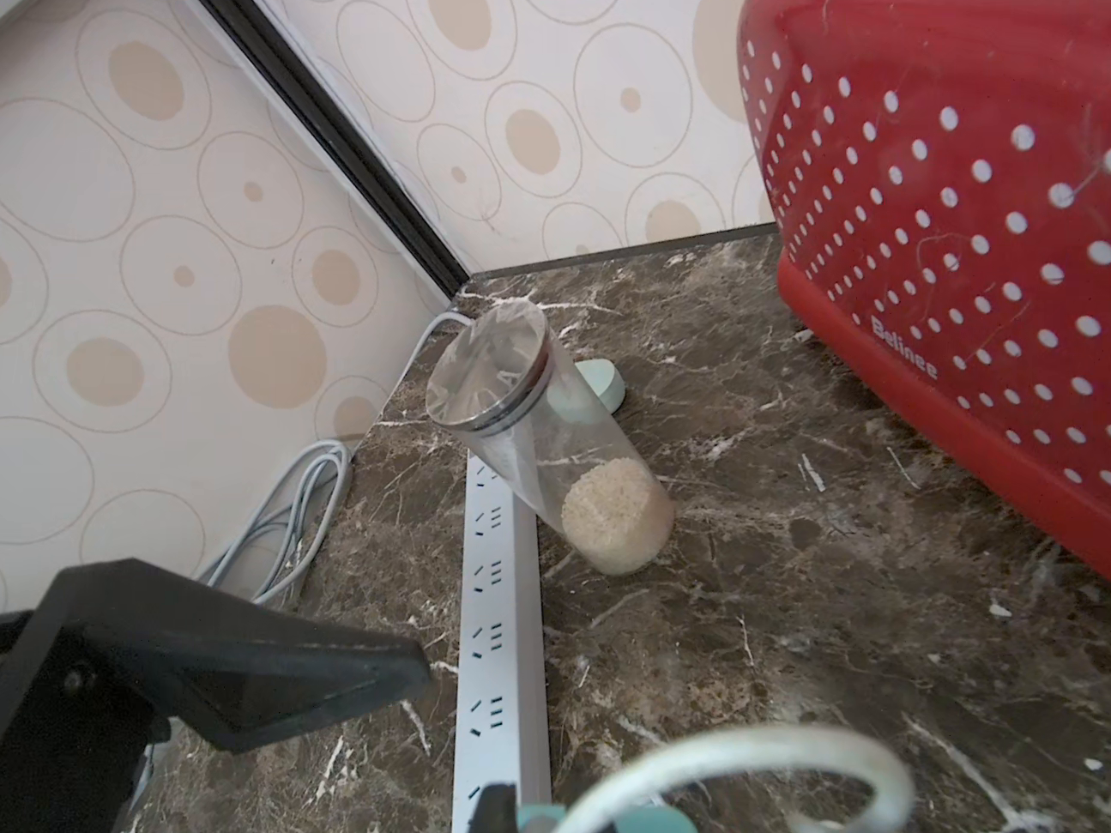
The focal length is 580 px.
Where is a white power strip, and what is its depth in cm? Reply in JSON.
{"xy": [501, 749], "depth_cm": 30.2}
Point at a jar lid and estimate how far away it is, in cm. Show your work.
Position in the image: (495, 359)
Opposite edges: (436, 423), (544, 316)
Size in pixels = sqrt((544 - 436)^2 + (423 - 316)^2) = 152 px
Physical size ≈ 6.6 cm
Distance = focal length * physical size / size in pixels = 580 * 6.6 / 152 = 25.2 cm
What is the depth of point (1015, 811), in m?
0.207
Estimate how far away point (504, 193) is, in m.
0.610
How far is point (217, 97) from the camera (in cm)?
56.6
